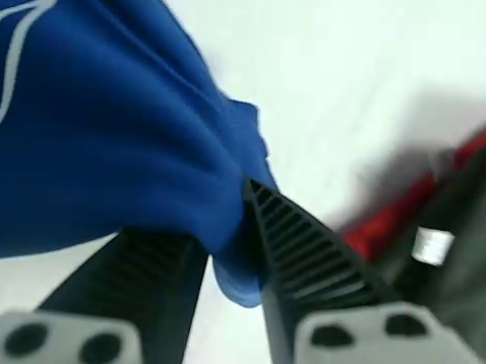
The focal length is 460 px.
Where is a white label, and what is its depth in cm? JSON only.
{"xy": [428, 244], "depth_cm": 19.6}
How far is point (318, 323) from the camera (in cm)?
7.7
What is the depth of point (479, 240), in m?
0.197
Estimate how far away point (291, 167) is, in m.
0.222
